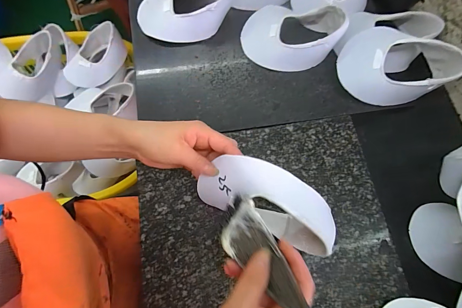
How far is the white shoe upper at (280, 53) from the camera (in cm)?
46.0
